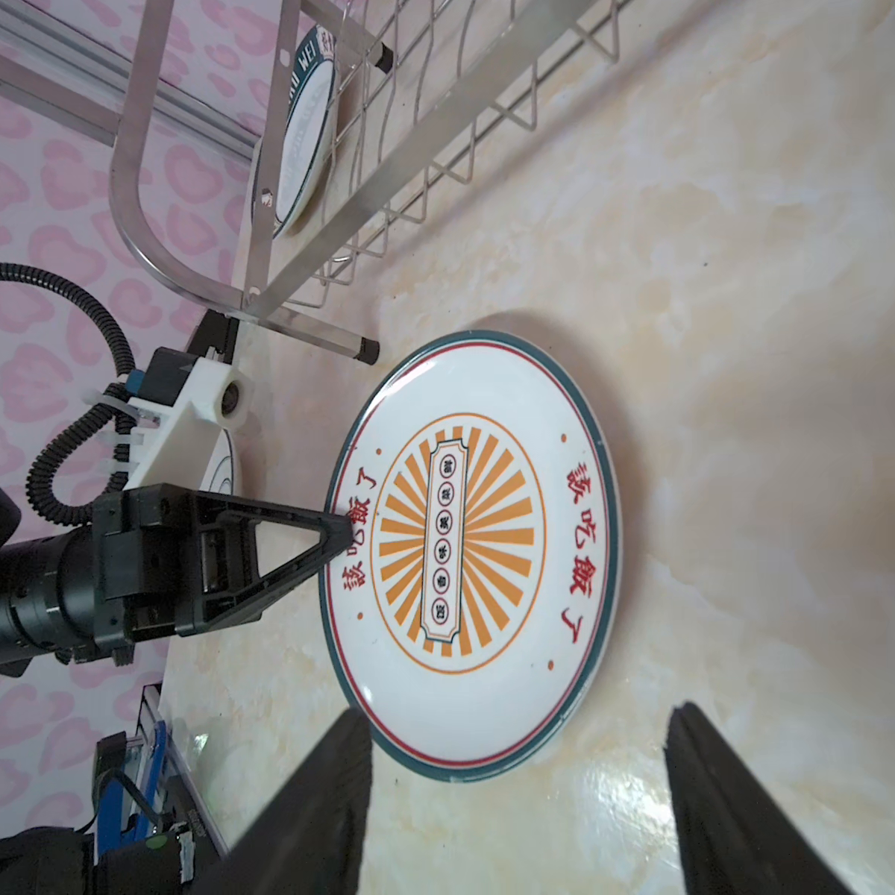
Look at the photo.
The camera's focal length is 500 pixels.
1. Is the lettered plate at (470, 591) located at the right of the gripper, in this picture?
No
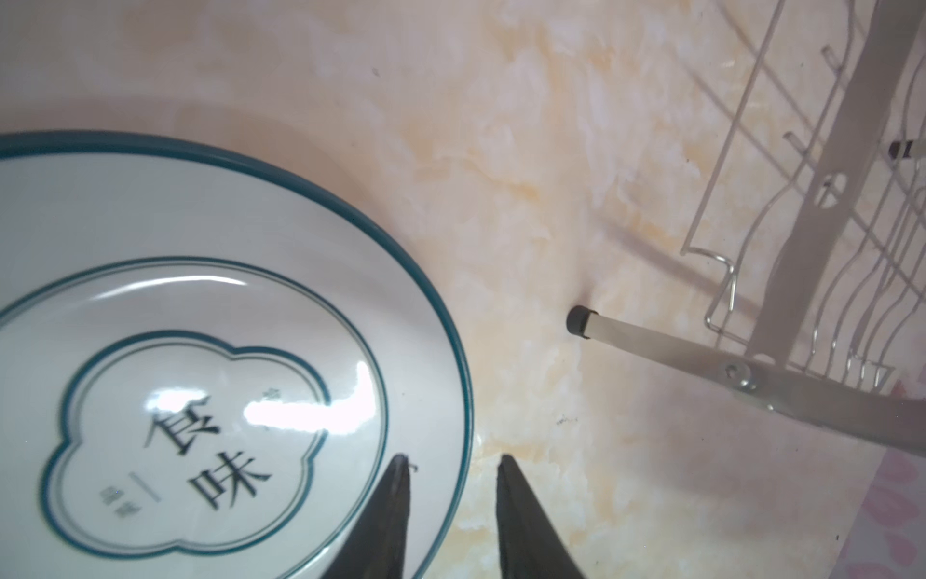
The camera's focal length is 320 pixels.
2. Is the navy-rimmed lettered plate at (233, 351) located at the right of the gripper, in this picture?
No
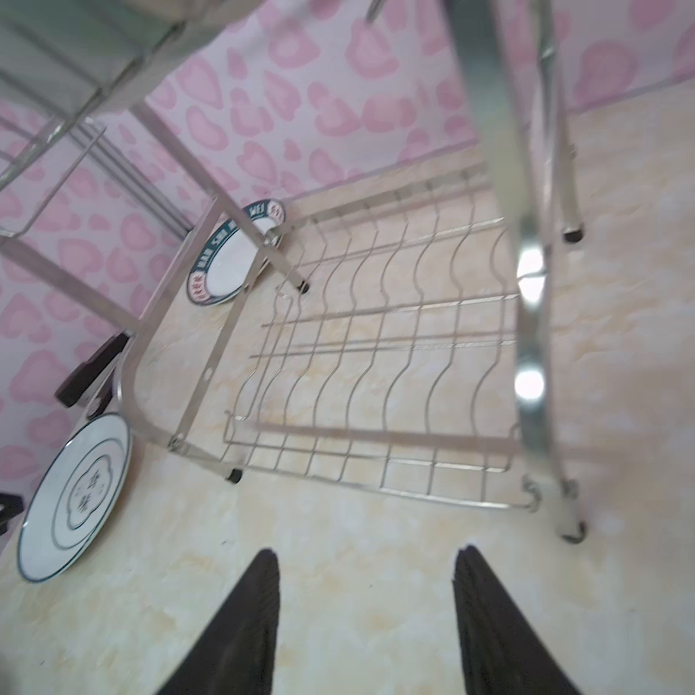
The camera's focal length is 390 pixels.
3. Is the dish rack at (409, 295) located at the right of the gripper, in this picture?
Yes
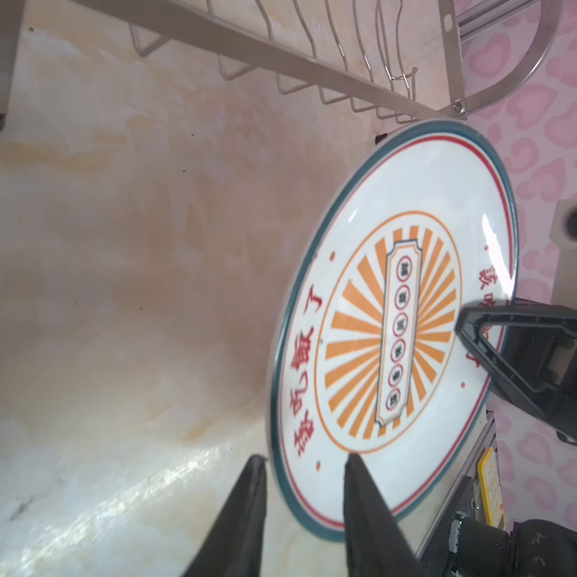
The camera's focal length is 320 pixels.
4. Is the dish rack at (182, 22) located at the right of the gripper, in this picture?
No
